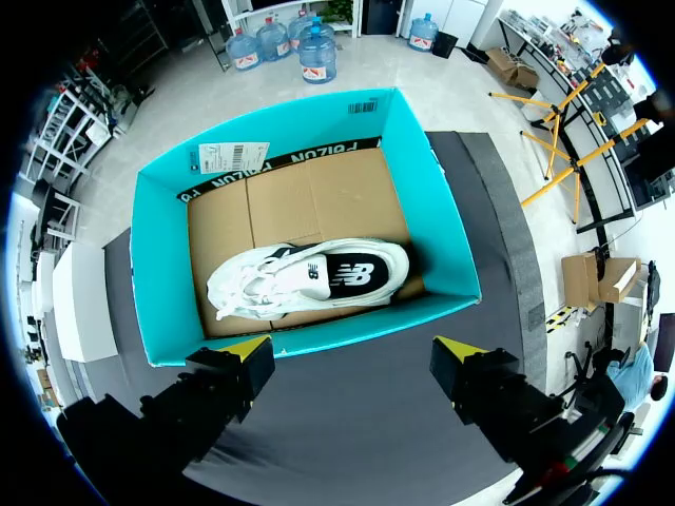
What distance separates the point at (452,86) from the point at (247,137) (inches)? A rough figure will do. 79 in.
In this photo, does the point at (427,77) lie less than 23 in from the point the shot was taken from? No.
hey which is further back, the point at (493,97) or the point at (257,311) The point at (493,97).
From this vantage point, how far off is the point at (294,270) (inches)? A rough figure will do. 10 in.
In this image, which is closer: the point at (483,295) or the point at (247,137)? The point at (247,137).
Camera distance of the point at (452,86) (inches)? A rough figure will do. 53 in.
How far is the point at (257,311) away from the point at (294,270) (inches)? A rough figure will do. 3 in.
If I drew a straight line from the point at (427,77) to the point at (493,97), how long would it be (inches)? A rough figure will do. 27 in.
